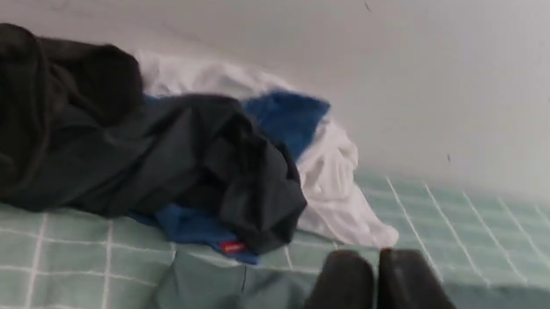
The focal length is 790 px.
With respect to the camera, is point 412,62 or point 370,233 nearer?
point 370,233

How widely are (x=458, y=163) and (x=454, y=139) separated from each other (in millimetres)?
33

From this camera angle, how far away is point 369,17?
2.532 ft

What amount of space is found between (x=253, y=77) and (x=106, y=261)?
0.253m

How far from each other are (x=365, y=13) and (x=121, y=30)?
232mm

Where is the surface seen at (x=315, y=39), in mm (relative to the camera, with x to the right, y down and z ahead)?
(39, -114, 780)

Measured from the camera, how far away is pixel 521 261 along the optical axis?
792mm

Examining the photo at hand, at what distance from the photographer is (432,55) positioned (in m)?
0.801

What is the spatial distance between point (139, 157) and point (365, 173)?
12.15 inches

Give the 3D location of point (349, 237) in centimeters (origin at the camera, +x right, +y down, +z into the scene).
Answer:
(6.7, 7.5, 71.8)

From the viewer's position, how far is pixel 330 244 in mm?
714

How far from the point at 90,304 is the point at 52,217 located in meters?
0.104

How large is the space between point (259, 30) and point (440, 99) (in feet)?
0.685

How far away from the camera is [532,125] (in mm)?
861

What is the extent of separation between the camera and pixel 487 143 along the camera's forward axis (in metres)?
0.866

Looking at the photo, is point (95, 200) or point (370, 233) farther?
point (370, 233)

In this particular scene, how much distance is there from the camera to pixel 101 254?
616mm

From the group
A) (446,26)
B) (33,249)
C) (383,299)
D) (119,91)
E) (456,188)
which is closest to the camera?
(383,299)

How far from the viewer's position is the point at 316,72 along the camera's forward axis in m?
0.799

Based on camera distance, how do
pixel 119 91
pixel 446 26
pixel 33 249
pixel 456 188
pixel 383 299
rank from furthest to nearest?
pixel 456 188, pixel 446 26, pixel 119 91, pixel 33 249, pixel 383 299

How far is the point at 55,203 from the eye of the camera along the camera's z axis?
24.46 inches

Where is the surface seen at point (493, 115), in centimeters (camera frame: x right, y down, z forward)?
(23.7, -4.2, 84.8)

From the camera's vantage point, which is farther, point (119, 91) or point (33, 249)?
point (119, 91)
